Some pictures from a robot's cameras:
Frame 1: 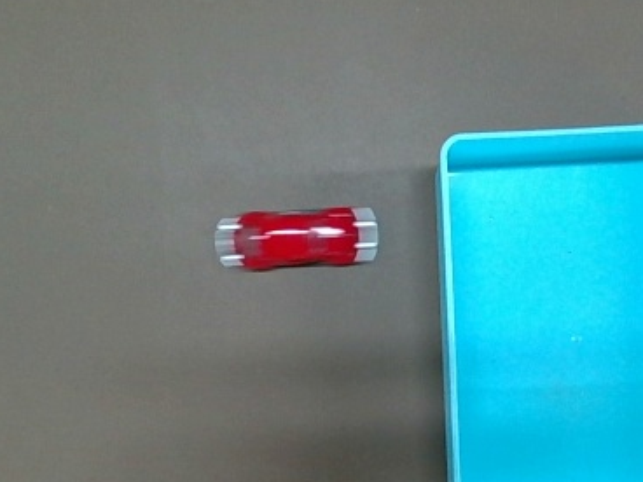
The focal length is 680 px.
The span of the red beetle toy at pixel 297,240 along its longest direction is 12.9 cm.
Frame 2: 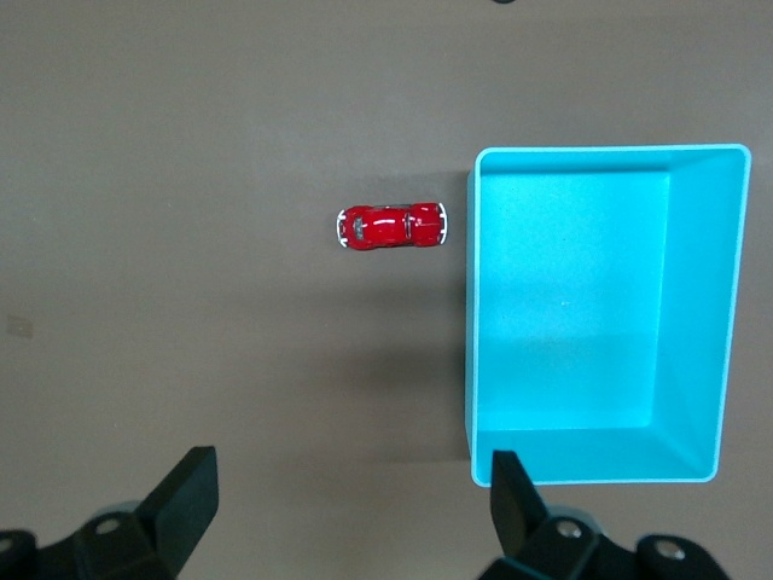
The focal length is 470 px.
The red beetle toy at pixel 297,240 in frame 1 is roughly 4.1 cm across.
